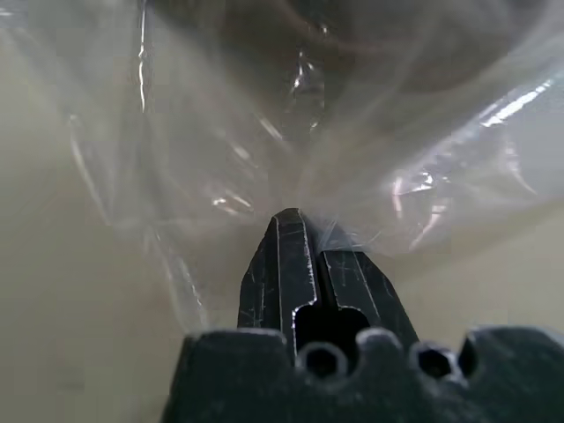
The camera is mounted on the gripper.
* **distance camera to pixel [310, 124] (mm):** 116
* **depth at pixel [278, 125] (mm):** 115
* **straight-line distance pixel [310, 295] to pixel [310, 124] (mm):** 70
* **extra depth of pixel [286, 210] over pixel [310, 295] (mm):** 35
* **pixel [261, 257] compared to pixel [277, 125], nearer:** pixel [261, 257]
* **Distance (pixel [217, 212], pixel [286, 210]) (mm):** 24
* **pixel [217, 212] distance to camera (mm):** 108
